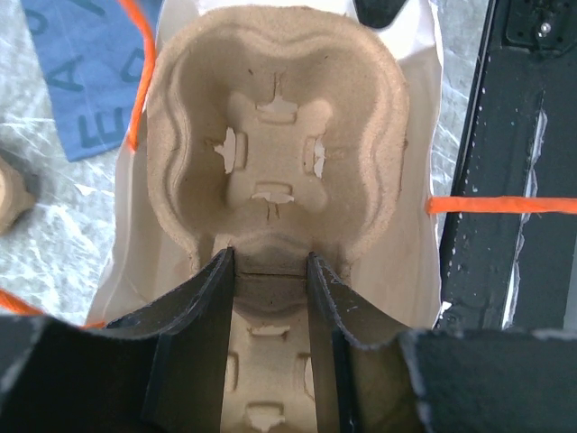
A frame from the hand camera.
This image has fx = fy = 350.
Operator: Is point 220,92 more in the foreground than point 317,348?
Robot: no
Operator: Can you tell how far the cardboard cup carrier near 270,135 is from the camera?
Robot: approx. 18.0 centimetres
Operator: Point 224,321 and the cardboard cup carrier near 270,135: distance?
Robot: approx. 10.1 centimetres
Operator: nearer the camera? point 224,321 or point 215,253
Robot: point 224,321
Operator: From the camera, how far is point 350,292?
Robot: approx. 9.9 centimetres
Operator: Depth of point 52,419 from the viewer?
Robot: approx. 3.8 centimetres
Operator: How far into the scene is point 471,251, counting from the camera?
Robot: approx. 36.9 centimetres
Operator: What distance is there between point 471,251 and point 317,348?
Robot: approx. 32.9 centimetres
